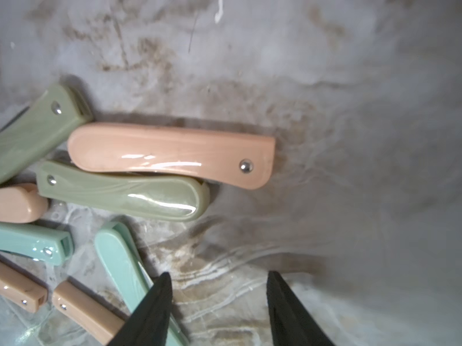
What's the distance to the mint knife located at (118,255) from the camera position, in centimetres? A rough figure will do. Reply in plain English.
The mint knife located at (118,255) appears at a camera distance of 11 centimetres.
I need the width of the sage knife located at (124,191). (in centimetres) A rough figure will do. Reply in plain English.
The estimated width of the sage knife located at (124,191) is 2 centimetres.
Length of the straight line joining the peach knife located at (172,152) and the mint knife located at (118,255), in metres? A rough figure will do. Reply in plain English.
The straight-line distance between the peach knife located at (172,152) and the mint knife located at (118,255) is 0.07 metres.
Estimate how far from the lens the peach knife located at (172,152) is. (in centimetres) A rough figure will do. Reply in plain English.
The distance from the camera to the peach knife located at (172,152) is 9 centimetres.
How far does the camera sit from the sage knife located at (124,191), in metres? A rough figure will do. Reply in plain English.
The sage knife located at (124,191) is at a depth of 0.10 metres.
